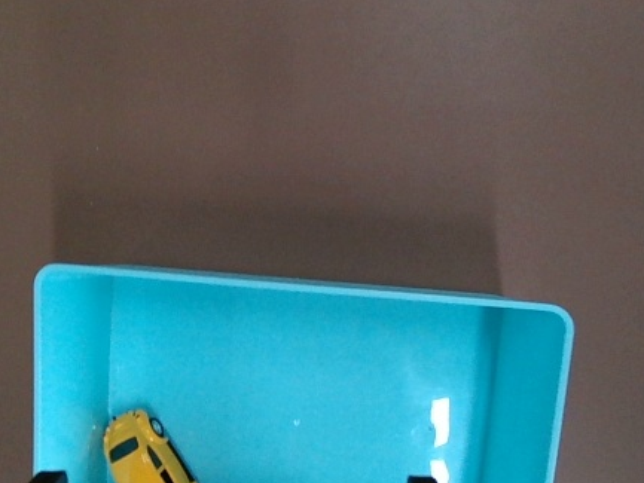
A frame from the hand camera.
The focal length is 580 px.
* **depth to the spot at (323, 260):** 0.43 m
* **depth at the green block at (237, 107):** green block not visible
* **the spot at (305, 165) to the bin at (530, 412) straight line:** 0.23 m
